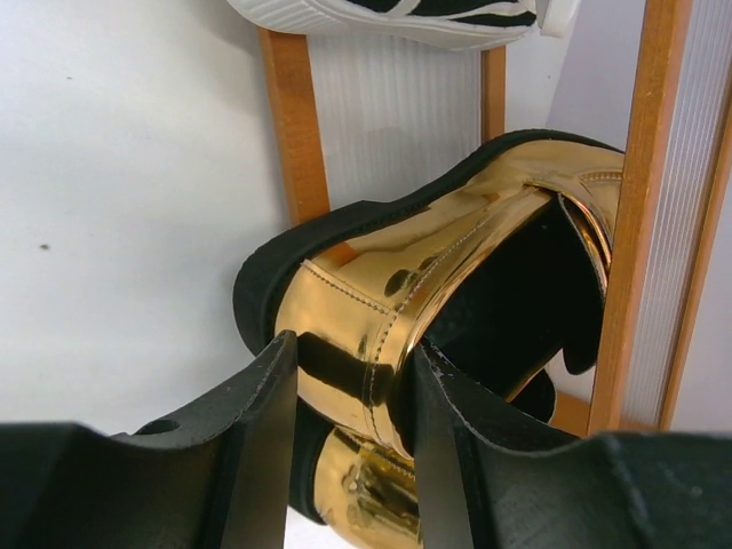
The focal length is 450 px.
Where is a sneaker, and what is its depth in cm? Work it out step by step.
Location: (443, 23)
Endpoints: (259, 25), (569, 25)
Span in the image = 569 − 259 = 310 px
Physical span ≈ 13.0 cm
Depth = focal length × physical span ÷ span in the image = 450 × 13.0 ÷ 310 = 18.9 cm
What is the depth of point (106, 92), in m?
0.17
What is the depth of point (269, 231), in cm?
23.0
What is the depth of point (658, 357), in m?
0.26
